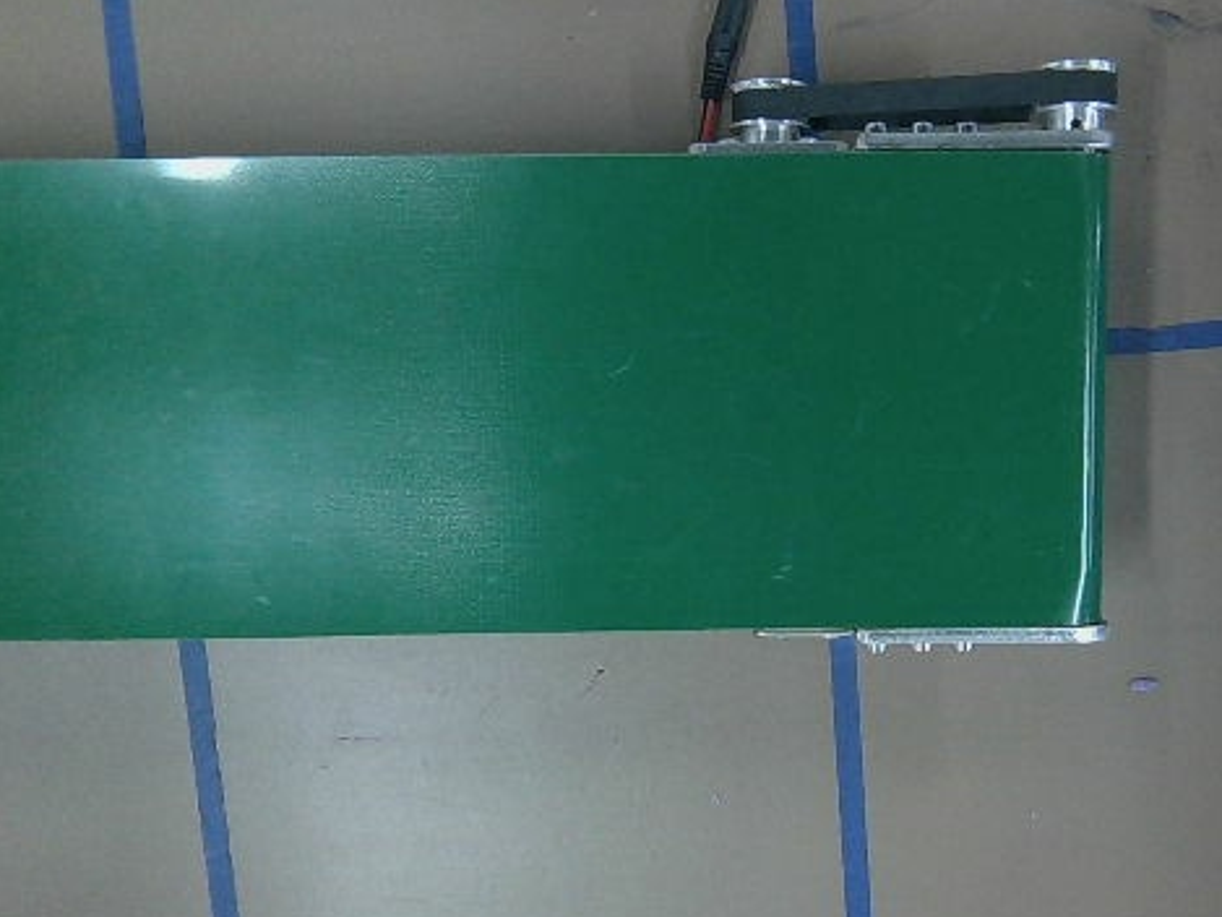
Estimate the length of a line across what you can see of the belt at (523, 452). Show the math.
Actual span: about 14.7 cm
Endpoints: (521, 156), (525, 630)
Apparent span = sqrt((525 - 521)^2 + (630 - 156)^2) = 474 px
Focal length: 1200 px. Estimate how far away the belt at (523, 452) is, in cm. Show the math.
Depth = focal length * actual span / apparent span = 1200 * 14.7 / 474 = 37.2 cm
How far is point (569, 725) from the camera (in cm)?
45.7
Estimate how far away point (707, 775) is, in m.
0.461
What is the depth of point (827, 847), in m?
0.466
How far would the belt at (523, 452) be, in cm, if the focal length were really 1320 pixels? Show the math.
Depth = focal length * actual span / apparent span = 1320 * 14.7 / 474 = 40.9 cm
